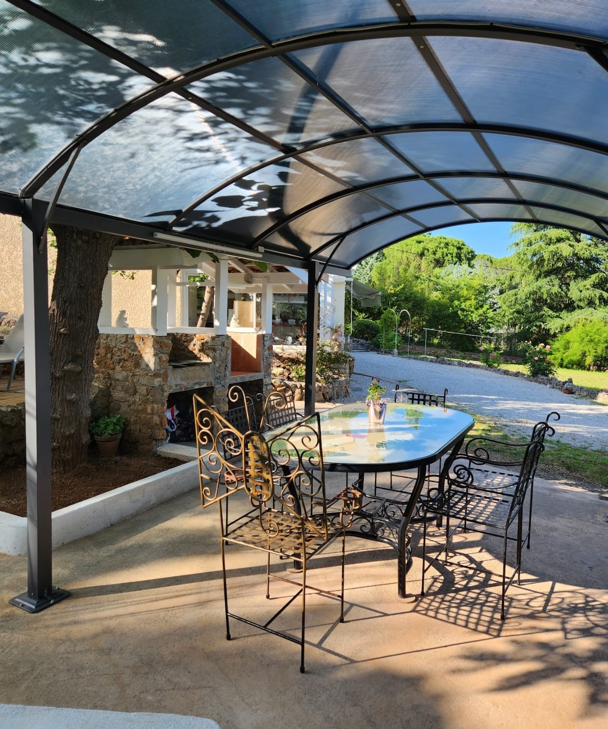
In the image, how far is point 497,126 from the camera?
336 centimetres

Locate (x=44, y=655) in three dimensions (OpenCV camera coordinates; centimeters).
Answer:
(-137, 153, 283)

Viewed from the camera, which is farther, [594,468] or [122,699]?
[594,468]

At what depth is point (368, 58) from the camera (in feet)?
8.82

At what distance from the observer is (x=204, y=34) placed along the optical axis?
7.83 ft

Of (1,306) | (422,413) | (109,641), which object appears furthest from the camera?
(1,306)

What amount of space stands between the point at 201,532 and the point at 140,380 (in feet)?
8.16

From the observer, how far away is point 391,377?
1478 centimetres

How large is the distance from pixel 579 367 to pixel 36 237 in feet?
64.6

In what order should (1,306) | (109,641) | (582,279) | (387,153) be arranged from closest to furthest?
(109,641) → (387,153) → (1,306) → (582,279)

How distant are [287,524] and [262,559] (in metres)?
1.05

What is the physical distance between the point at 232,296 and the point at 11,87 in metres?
14.8

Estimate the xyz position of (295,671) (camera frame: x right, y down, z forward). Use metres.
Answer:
(-0.05, 1.56, 2.74)

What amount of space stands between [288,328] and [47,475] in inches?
656

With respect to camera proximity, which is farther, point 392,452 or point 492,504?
point 492,504

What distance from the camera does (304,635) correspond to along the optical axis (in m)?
2.93

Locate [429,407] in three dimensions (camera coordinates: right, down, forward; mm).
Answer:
(1237, 421, 5281)

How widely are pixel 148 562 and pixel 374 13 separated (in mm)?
3655

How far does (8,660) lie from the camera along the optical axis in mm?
2779

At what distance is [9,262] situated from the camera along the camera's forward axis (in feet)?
33.6

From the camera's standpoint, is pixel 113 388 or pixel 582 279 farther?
pixel 582 279

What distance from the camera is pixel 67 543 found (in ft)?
13.8

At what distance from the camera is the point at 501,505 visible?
4.58 meters
